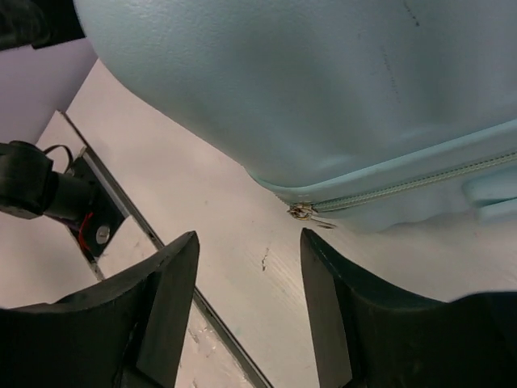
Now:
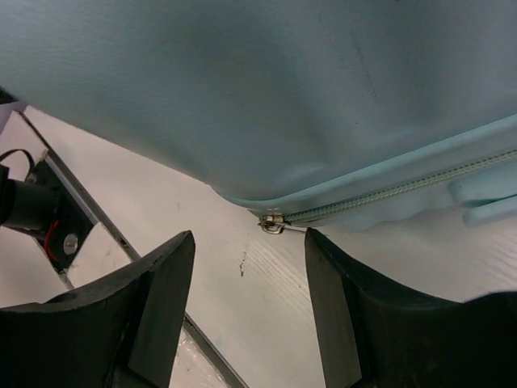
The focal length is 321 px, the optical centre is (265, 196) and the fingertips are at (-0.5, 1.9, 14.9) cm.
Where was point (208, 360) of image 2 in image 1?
[226, 347]
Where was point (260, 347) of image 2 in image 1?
[277, 337]
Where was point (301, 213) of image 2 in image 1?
[328, 202]
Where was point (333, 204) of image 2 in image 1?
[357, 194]
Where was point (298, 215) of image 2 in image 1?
[325, 203]
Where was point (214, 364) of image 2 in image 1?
[232, 352]
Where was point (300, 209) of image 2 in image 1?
[327, 198]
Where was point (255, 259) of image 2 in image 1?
[277, 255]
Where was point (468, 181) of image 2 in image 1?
[480, 181]
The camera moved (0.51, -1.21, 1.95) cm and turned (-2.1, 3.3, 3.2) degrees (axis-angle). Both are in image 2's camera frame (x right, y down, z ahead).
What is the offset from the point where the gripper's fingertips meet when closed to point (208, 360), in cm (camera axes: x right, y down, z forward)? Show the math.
Match in image 1: (226, 347)
Lens distortion: small
With the camera's turn undone = (226, 347) rotated by (2.1, -3.3, -3.2) degrees = (216, 336)
Parallax in y = 336 - 360 = -24 px
Pixels from centre = 336 - 196 = 140 px
Depth = (focal length × move down - pixels from centre × move ahead) / parallax = (321 × (-1.21) - 140 × 1.95) / (-24) = (-388.41 - 273) / (-24) = -661.41 / (-24) = 27.6 cm
Right of the camera ≈ -5.0 cm
Down from the camera ≈ 14.3 cm
Offset = (right, down, depth) - fingertips = (-5.0, 14.3, 27.6) - (-0.5, 1.9, 14.9) = (-4.5, 12.4, 12.7) cm
Would closing now pinch that exact spot? no
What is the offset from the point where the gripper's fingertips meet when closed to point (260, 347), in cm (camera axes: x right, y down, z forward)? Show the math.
Match in image 1: (277, 337)
Lens distortion: small
With the camera's turn undone = (277, 337) rotated by (2.1, -3.3, -3.2) degrees = (266, 323)
Parallax in y = 323 - 347 = -24 px
Pixels from centre = 323 - 196 = 127 px
Depth = (focal length × move down - pixels from centre × move ahead) / parallax = (321 × (-1.21) - 127 × 1.95) / (-24) = (-388.41 - 247.65) / (-24) = -636.06 / (-24) = 26.5 cm
Right of the camera = (x - centre x) × depth / focal length = (260 - 265) × 26.5 / 321 = -0.4 cm
Down from the camera = (y - centre y) × depth / focal length = (347 - 196) × 26.5 / 321 = 12.5 cm
Offset = (right, down, depth) - fingertips = (-0.4, 12.5, 26.5) - (-0.5, 1.9, 14.9) = (0.1, 10.6, 11.6) cm
Would closing now pinch that exact spot? no
